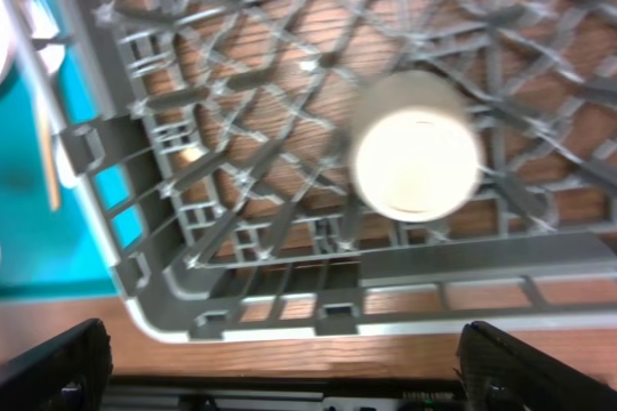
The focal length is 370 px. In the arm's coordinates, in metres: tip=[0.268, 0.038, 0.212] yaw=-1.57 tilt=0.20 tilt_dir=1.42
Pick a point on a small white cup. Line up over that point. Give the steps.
Small white cup: pixel (416, 158)
Spot straight below the gripper: (339, 143)
Offset right in the picture ≈ 0.041 m
Offset up in the picture ≈ 0.023 m, after correcting for the viewing angle (in raw pixels, the point is below the landing spot)
Picture right, in the arm's axes = (cos(yaw), sin(yaw)) = (cos(-1.57), sin(-1.57)) = (0.001, -1.000)
Picture up, in the arm's axes = (-sin(yaw), cos(yaw)) = (1.000, 0.001)
Move = offset right · picture right + offset up · picture up = 0.041 · (0.001, -1.000) + 0.023 · (1.000, 0.001) = (0.023, -0.041) m
Goal = tip + move = (0.268, 0.038) + (0.023, -0.041) = (0.291, -0.003) m
Distance to move = √(0.023² + (-0.041)²) = 0.047 m
Lined up to begin with (within 0.02 m)? 0.047 ≥ 0.02, so no
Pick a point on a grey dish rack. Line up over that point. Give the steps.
Grey dish rack: pixel (194, 281)
Spot straight below the gripper: (339, 143)
Offset right in the picture ≈ -0.117 m
Offset up in the picture ≈ -0.120 m
Picture right, in the arm's axes = (cos(yaw), sin(yaw)) = (cos(-1.57), sin(-1.57)) = (0.001, -1.000)
Picture up, in the arm's axes = (-sin(yaw), cos(yaw)) = (1.000, 0.001)
Move = offset right · picture right + offset up · picture up = -0.117 · (0.001, -1.000) + (-0.120) · (1.000, 0.001) = (-0.120, 0.117) m
Goal = tip + move = (0.268, 0.038) + (-0.120, 0.117) = (0.148, 0.155) m
Distance to move = √((-0.120)² + 0.117²) = 0.168 m
Lined up to begin with (within 0.02 m)? 0.168 ≥ 0.02, so no
